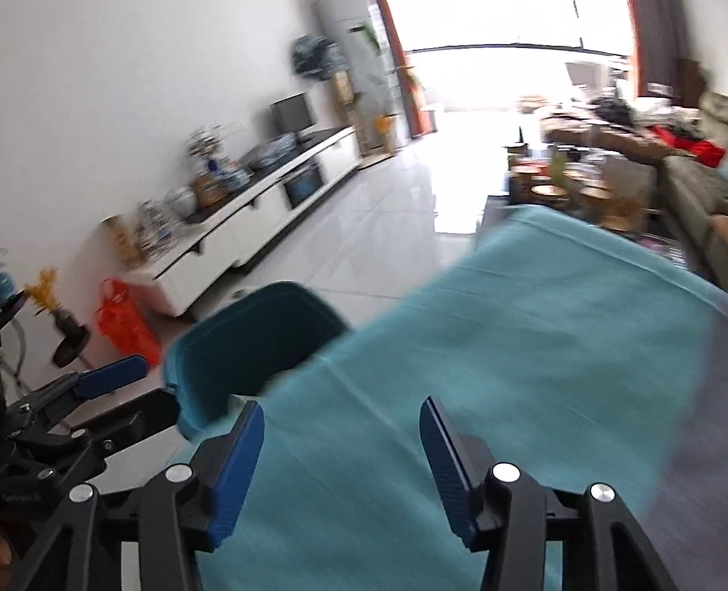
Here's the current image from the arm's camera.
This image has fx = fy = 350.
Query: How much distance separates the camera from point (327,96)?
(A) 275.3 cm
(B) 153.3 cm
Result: A
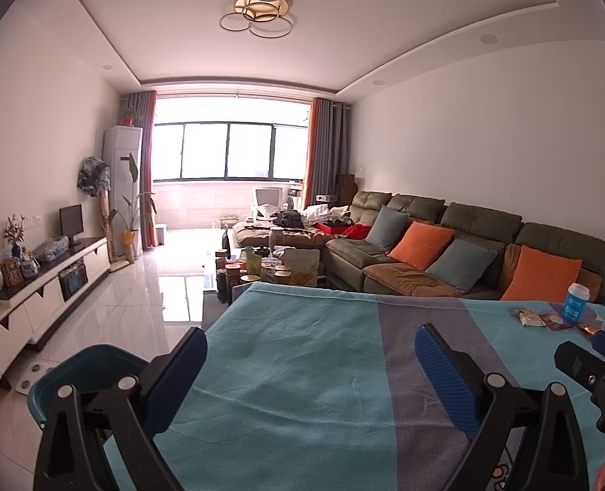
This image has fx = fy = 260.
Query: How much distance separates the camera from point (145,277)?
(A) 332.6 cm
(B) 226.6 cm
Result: B
